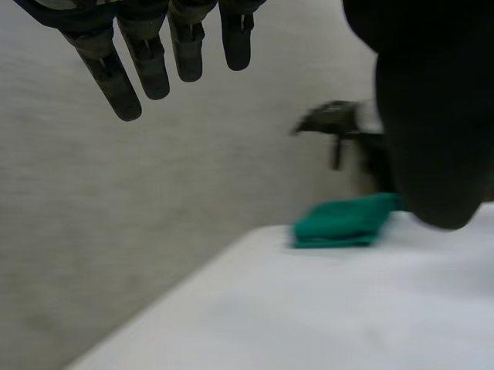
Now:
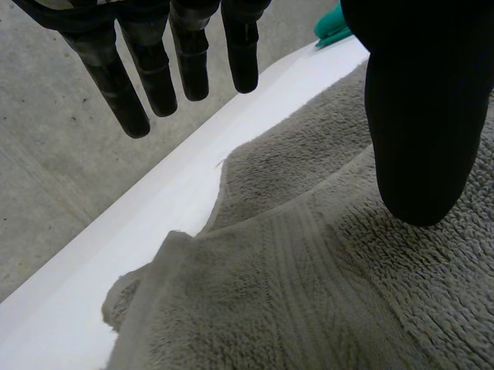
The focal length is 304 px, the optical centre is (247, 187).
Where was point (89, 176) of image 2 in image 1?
[58, 334]
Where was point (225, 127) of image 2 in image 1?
[194, 311]
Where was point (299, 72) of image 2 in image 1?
[266, 269]
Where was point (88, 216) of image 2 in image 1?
out of view
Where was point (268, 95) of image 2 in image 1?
[237, 287]
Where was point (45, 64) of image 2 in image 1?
[56, 229]
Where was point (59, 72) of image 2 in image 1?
[65, 236]
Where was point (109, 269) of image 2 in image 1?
out of view
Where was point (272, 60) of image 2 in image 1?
[252, 226]
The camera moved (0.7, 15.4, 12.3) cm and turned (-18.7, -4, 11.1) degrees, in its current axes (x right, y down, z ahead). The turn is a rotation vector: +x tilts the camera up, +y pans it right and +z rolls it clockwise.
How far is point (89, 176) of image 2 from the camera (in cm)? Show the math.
Same point in image 1: (58, 334)
Lens distortion: small
With the camera's turn undone = (58, 334) rotated by (18.7, 4, -11.1) degrees = (122, 249)
Parallax in y = 249 - 176 = 73 px
Pixels from centre = 249 - 187 = 62 px
Depth = (focal length * move down - pixels from centre * move ahead) / parallax = (304 * 15.4 - 62 * 12.3) / 73 = (4681.6 - 762.6) / 73 = 3919 / 73 = 53.7 cm
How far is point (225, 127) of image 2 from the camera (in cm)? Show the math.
Same point in image 1: (194, 311)
Lens distortion: small
With the camera's turn undone = (194, 311) rotated by (18.7, 4, -11.1) degrees = (232, 211)
Parallax in y = 211 - 127 = 84 px
Pixels from centre = 211 - 187 = 24 px
Depth = (focal length * move down - pixels from centre * move ahead) / parallax = (304 * 15.4 - 24 * 12.3) / 84 = (4681.6 - 295.2) / 84 = 4386.4 / 84 = 52.2 cm
